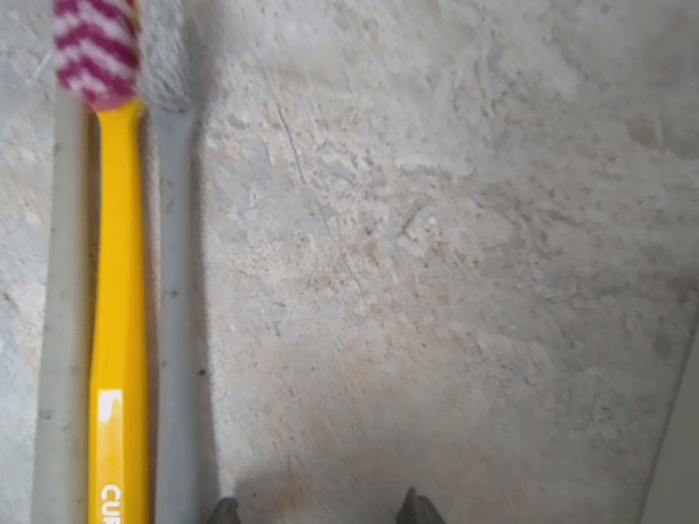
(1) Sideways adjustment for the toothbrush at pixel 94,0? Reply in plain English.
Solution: I'd say 0.041 meters to the left.
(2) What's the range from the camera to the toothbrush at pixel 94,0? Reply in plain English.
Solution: 0.074 meters.
